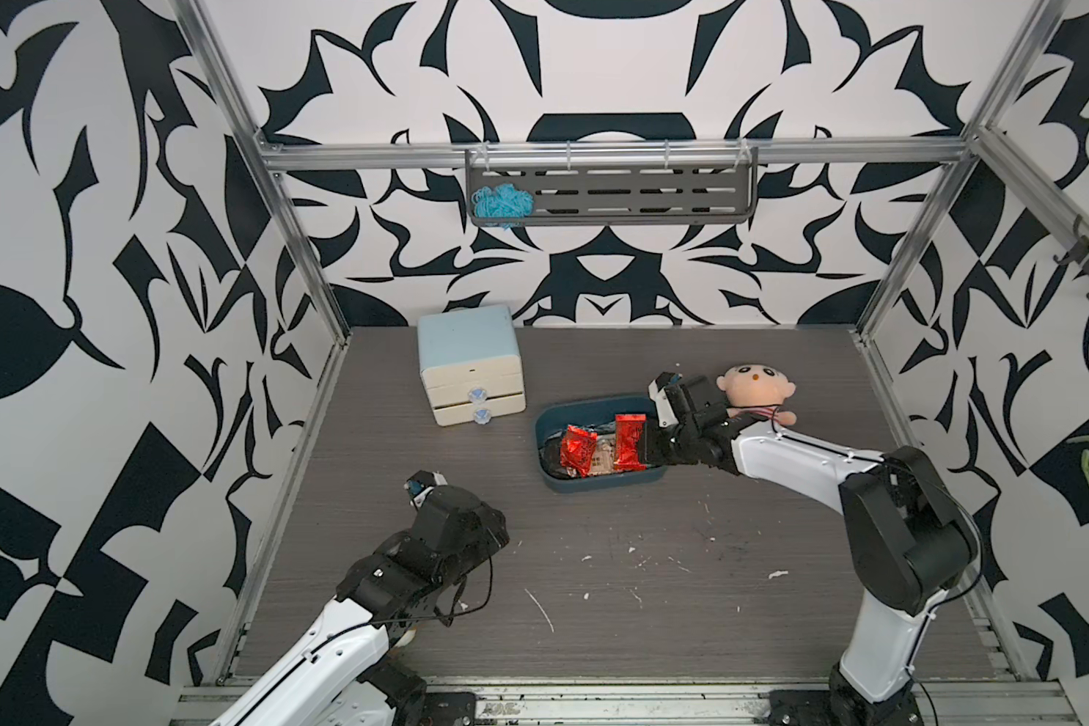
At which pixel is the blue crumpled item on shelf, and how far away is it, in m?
(505, 202), 0.920 m
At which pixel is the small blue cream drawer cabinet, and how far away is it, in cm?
(469, 363), 96.7 cm
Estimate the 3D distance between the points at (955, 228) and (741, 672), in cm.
84.1
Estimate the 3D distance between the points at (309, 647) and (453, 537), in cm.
17.1
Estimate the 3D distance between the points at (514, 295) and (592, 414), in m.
0.349
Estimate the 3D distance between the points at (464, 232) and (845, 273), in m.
0.782
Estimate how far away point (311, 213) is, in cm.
103.6
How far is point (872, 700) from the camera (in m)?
0.633
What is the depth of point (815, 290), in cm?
119.4
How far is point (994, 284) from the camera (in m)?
0.896
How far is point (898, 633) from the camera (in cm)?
55.7
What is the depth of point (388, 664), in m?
0.683
